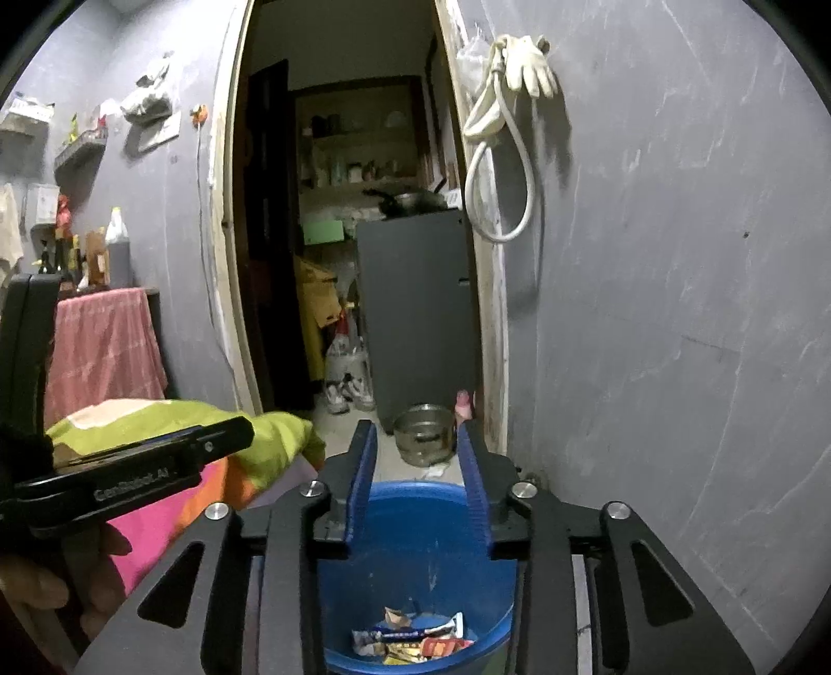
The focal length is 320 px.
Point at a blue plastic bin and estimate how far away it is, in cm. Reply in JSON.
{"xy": [415, 571], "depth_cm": 38.1}
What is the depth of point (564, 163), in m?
0.538
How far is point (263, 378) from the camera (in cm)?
90.1
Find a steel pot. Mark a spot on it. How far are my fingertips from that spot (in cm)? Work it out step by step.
Where the fingertips would meet: pixel (414, 433), depth: about 12.9 cm
Steel pot: pixel (423, 433), depth: about 104.8 cm
Ahead = object depth - fingertip depth = 104.8 - 12.9 = 91.9 cm
Right of the fingertips: about 3.7 cm
Down from the fingertips: about 25.9 cm
Straight-line distance = sqrt(ahead^2 + right^2 + down^2) = sqrt(91.9^2 + 3.7^2 + 25.9^2) = 95.6 cm
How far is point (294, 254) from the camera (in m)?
1.539
